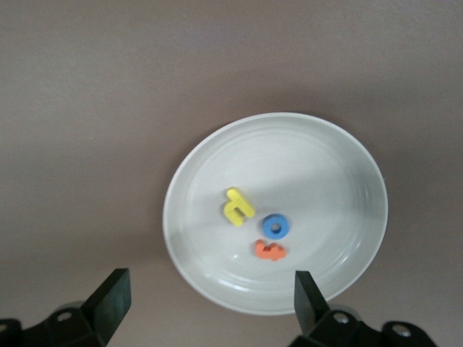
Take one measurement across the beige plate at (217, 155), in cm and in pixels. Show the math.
Physical size ≈ 19.6 cm
Opposite edges: (168, 251), (381, 175)
Apparent size = √((381 - 168)² + (251 - 175)²) = 226 px
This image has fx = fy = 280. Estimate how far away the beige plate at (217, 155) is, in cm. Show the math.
Depth = focal length × physical size / apparent size = 280 × 19.6 / 226 = 24.3 cm
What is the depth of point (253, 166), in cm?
25.2
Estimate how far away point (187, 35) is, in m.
0.222
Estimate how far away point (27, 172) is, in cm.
25.5
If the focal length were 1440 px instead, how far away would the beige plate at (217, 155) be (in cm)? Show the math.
Depth = focal length × physical size / apparent size = 1440 × 19.6 / 226 = 124.9 cm
